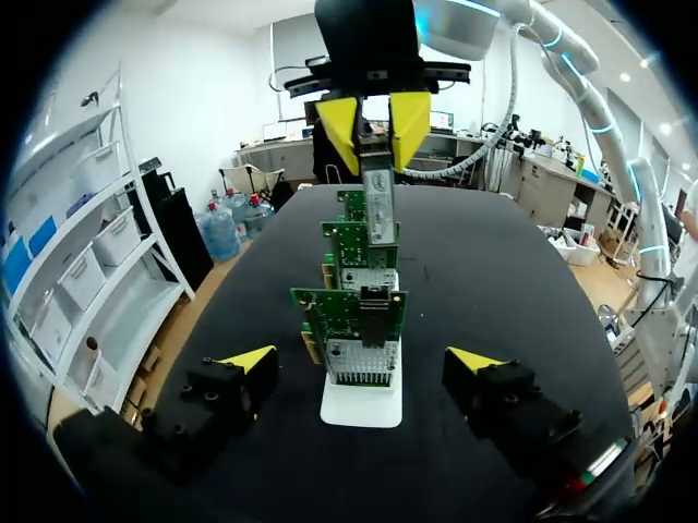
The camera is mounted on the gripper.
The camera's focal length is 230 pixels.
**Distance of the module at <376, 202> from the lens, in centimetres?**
11.0 centimetres

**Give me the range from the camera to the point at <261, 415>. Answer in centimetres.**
18.8 centimetres

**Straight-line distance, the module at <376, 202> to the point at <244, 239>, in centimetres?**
195.8 centimetres

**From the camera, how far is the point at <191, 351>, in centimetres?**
24.1 centimetres

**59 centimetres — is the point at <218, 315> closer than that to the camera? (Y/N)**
Y

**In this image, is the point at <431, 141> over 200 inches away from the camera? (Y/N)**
N

